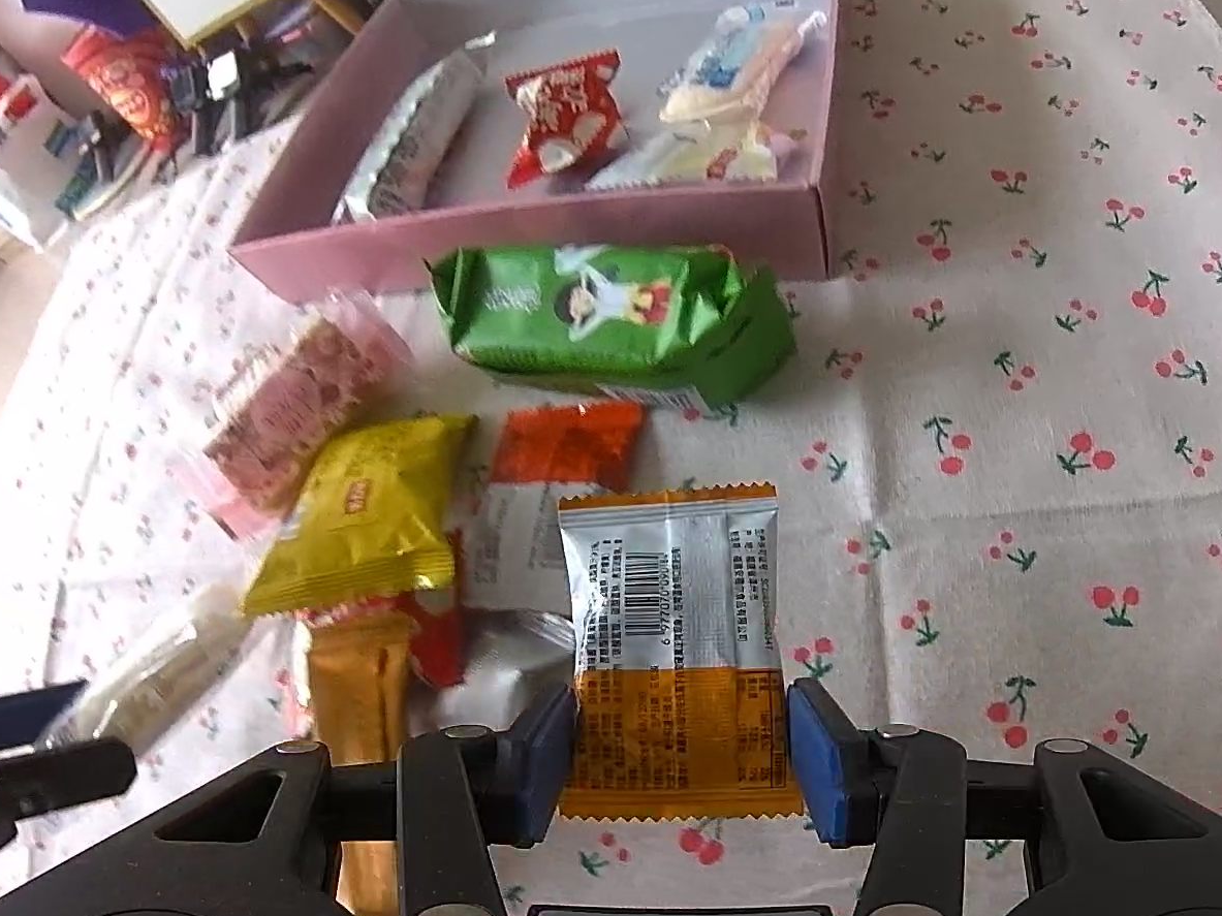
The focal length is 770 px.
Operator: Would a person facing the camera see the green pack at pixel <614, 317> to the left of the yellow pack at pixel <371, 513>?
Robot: yes
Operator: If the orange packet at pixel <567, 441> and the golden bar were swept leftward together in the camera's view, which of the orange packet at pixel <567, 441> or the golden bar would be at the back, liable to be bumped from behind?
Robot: the orange packet
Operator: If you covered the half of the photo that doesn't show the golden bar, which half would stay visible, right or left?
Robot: left
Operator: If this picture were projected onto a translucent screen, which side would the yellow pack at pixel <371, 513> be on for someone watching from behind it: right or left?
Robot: right
